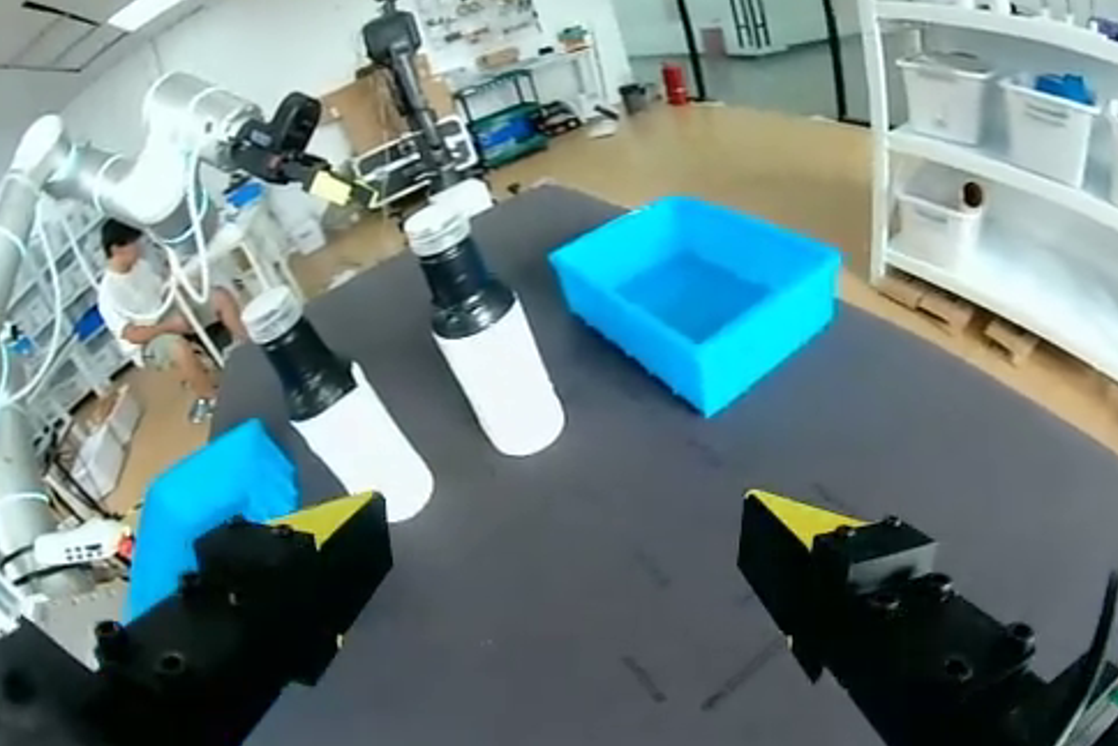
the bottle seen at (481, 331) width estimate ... 0.061 metres
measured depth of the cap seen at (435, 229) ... 0.277 metres
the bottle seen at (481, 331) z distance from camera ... 0.308 metres
